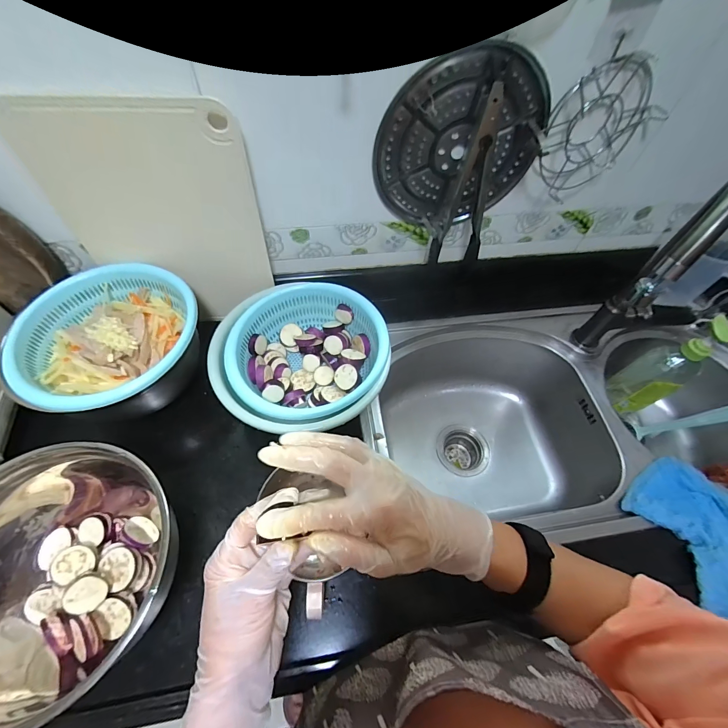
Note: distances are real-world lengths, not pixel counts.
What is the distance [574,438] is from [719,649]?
48.1 cm

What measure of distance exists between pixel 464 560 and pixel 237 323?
0.419 meters

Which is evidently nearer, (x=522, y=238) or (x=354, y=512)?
(x=354, y=512)

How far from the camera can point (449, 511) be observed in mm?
281

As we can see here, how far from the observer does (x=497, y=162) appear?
0.497 m

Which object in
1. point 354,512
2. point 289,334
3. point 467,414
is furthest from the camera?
point 467,414

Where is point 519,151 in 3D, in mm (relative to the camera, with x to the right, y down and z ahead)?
(216, -296, 489)

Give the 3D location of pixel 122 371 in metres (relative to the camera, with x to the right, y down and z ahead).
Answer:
(-0.322, 0.010, 0.468)

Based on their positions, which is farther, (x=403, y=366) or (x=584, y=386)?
(x=403, y=366)

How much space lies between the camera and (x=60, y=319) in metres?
0.498

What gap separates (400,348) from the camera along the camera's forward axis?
67.3cm

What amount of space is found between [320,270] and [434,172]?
9.50 inches

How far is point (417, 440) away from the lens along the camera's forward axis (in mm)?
737

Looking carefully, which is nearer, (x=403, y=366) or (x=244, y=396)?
(x=244, y=396)

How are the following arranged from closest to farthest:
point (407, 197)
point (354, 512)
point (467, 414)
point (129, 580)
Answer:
point (354, 512) < point (129, 580) < point (407, 197) < point (467, 414)

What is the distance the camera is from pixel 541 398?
73.0cm

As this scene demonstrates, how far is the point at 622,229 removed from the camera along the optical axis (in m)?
0.657

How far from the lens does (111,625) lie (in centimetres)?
38.7

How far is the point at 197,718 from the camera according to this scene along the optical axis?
22.5 centimetres

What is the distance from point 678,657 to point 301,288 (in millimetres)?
535

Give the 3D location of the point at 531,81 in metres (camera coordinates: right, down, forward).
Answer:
(0.198, -0.333, 0.413)

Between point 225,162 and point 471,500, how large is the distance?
2.257 feet

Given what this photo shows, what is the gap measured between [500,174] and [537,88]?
0.108m
